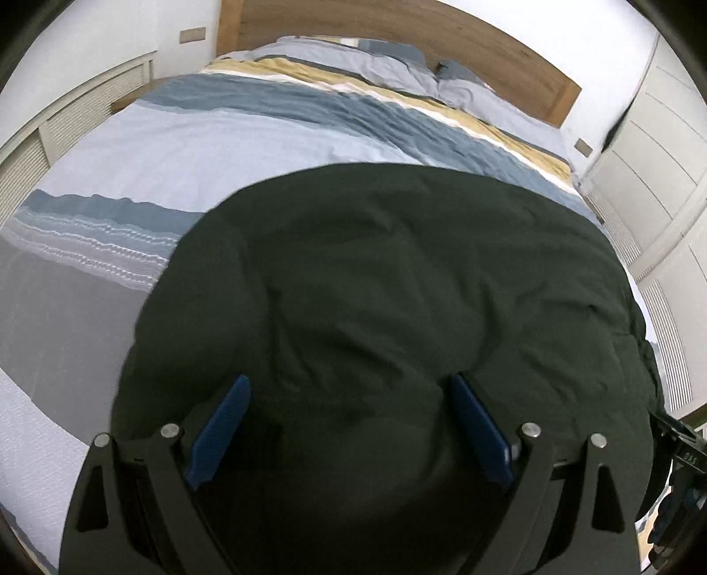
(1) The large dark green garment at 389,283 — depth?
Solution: Approx. 118 millimeters.
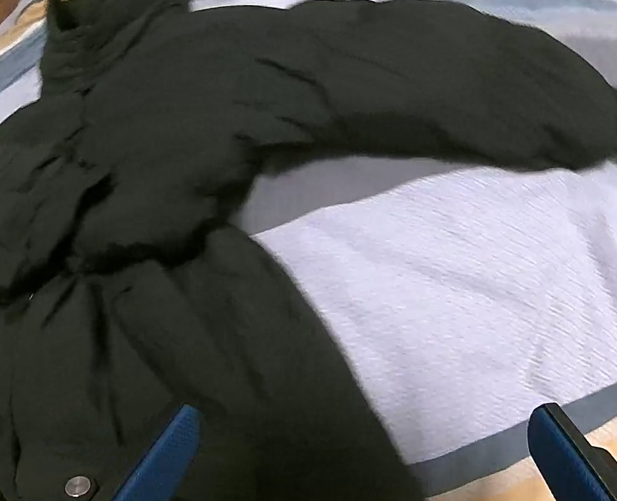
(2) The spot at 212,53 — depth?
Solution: Approx. 343 millimeters.
